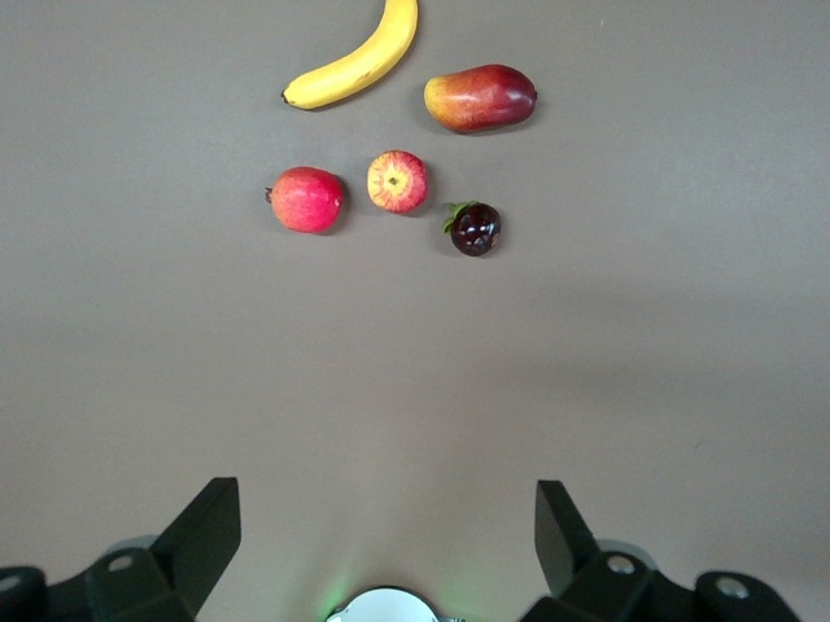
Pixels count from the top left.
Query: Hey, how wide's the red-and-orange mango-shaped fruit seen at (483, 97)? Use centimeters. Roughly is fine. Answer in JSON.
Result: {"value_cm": 6}
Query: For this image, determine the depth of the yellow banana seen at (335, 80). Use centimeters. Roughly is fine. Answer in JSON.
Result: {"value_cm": 56}
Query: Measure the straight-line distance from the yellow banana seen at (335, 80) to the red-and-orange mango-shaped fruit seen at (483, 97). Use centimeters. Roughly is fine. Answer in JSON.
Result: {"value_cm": 17}
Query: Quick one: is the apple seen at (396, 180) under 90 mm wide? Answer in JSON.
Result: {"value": true}
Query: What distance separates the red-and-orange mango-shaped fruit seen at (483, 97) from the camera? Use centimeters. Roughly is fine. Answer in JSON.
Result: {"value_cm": 53}
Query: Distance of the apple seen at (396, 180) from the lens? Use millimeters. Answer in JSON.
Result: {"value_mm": 546}
